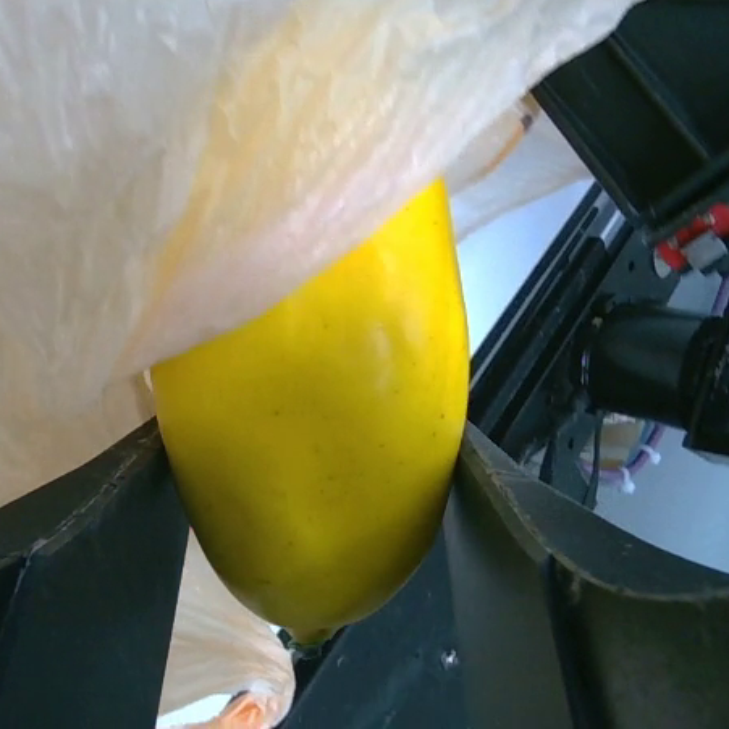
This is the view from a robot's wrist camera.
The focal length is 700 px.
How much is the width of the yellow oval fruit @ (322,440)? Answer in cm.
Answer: 5.8 cm
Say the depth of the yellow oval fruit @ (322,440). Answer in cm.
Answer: 11.1 cm
